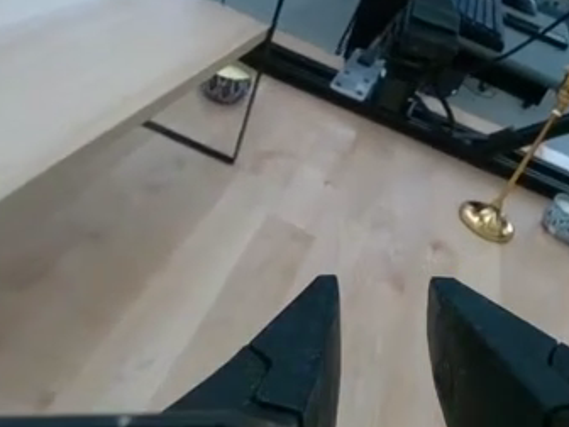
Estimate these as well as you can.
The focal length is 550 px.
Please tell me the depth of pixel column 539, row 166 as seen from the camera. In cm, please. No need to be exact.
75 cm.
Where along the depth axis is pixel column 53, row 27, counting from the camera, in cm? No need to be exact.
36 cm.
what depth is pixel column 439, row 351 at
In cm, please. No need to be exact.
9 cm.
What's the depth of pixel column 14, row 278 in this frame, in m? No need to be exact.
0.38 m.
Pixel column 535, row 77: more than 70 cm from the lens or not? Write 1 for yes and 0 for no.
1
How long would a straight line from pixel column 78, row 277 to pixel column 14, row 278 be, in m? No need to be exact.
0.04 m.
